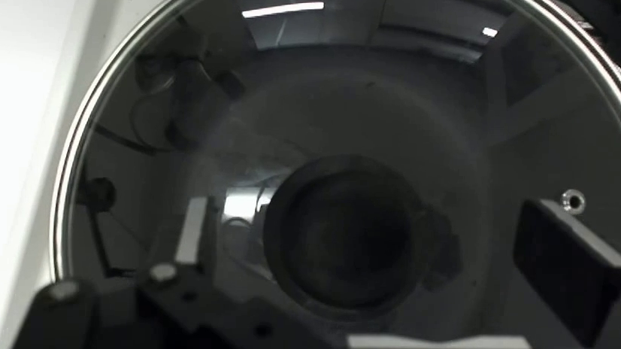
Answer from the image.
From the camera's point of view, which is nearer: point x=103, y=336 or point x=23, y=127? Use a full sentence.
Of point x=103, y=336 and point x=23, y=127, the lower depth value goes to point x=103, y=336.
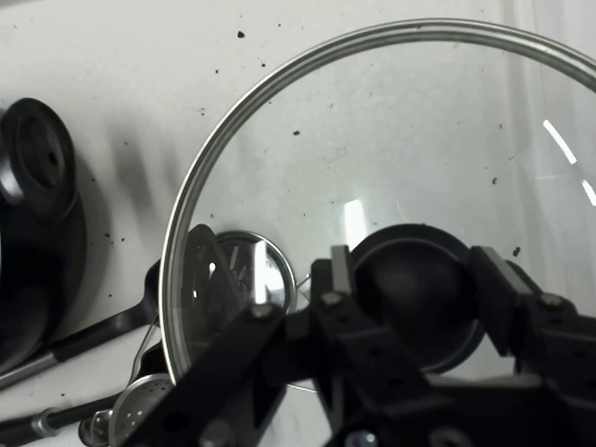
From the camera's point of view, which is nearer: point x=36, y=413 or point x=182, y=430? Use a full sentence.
Of point x=36, y=413 and point x=182, y=430, the lower depth value goes to point x=182, y=430.
